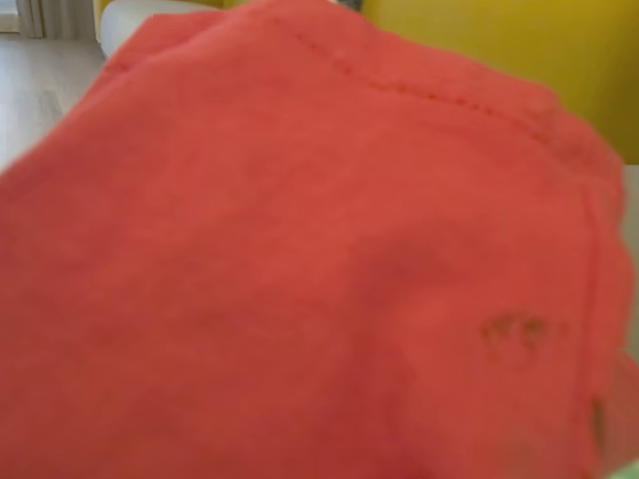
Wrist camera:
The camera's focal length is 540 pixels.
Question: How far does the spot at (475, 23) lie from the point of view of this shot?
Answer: about 1.26 meters

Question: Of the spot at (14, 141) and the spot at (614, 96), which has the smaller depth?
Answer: the spot at (614, 96)

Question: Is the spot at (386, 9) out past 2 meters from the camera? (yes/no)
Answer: no

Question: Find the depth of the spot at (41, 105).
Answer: about 1.98 meters

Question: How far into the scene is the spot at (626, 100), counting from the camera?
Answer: about 1.04 meters

